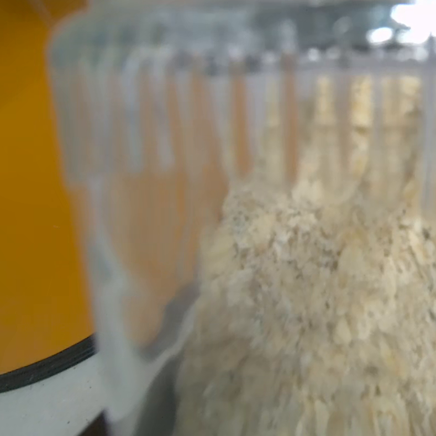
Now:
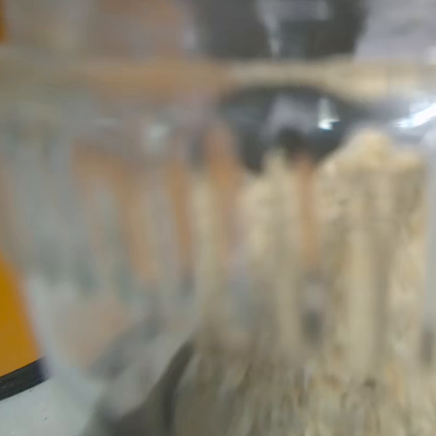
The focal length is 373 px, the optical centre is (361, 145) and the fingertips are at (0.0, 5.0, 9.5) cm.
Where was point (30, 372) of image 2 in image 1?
[75, 352]
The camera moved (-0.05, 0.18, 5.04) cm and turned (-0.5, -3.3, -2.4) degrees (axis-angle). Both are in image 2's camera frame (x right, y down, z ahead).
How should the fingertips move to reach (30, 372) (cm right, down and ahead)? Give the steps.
Match in image 1: (75, 352)
Lens distortion: small
Without the rotation = (75, 352) rotated by (0.5, 3.3, 2.4) degrees = (101, 328)
Disparity in x = 101 - 30 = 71 px
Pixels from centre = 101 - 361 = -260 px
Depth = (focal length * move right - pixels from centre * move ahead) / disparity = (373 * (-0.05) - (-260) * 5.04) / 71 = (-18.65 - (-1310.4)) / 71 = 1291.75 / 71 = 18.2 cm
Right of the camera: about -16.2 cm
Down from the camera: about 10.4 cm
From the fingertips = (right, down, depth) - fingertips = (-16.2, 10.4, 18.2) - (0.0, 5.0, 9.5) = (-16.2, 5.4, 8.7) cm
Between the fingers? no
